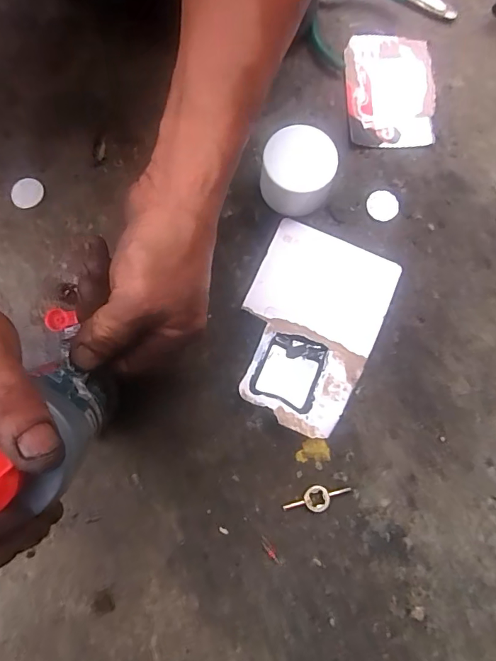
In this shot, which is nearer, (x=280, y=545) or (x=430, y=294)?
(x=280, y=545)

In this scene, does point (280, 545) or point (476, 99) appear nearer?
point (280, 545)

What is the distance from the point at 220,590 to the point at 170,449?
10.6cm

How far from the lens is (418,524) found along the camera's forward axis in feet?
1.118

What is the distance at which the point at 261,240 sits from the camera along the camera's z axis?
1.249 feet

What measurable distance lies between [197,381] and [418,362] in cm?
17.7

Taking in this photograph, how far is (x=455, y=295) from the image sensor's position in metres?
0.382

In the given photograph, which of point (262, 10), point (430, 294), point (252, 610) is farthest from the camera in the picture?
point (430, 294)

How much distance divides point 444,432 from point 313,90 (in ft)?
1.027

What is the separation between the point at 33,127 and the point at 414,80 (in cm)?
34.1

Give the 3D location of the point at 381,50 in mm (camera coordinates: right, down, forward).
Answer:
(120, -253, 416)

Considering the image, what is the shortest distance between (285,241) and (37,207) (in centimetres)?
21.3

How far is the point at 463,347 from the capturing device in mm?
372

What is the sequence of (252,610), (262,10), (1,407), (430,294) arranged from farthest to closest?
(430,294) → (252,610) → (262,10) → (1,407)

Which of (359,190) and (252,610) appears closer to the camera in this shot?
(252,610)

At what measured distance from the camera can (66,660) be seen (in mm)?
321

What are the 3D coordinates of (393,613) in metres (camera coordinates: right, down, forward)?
(0.103, 0.200, 0.326)

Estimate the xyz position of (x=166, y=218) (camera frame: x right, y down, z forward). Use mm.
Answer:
(-41, -57, 236)

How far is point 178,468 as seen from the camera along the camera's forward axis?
0.350 metres

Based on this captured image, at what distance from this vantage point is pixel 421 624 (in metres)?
0.323

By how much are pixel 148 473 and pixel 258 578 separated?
4.38 inches

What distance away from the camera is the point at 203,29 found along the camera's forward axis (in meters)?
0.232

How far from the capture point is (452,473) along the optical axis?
1.144ft
